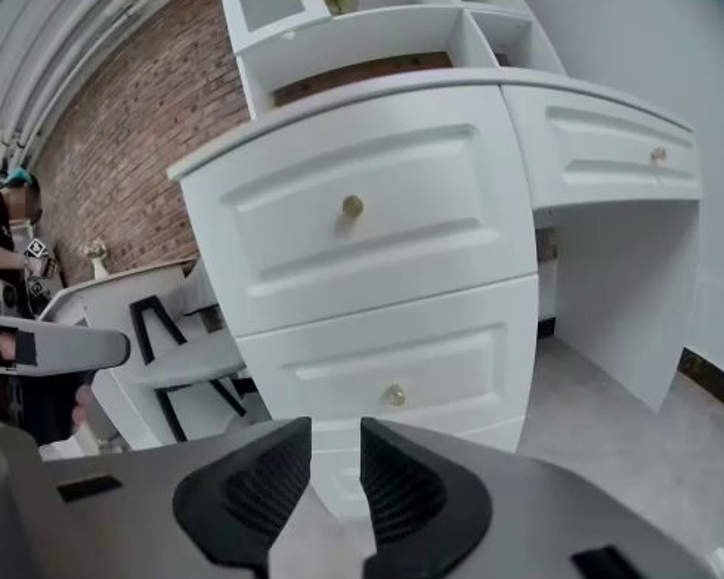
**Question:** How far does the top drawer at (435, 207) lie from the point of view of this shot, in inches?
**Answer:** The top drawer at (435, 207) sits about 8.6 in away.

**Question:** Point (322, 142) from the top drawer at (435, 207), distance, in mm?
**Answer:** roughly 130 mm

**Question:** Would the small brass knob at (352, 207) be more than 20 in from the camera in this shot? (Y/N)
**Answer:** N

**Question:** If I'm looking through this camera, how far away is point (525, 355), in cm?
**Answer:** The camera is 25.0 cm from point (525, 355).

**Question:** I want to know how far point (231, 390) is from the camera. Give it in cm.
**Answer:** About 91.1 cm from the camera.

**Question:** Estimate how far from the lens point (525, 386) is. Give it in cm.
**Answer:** 25.9 cm.

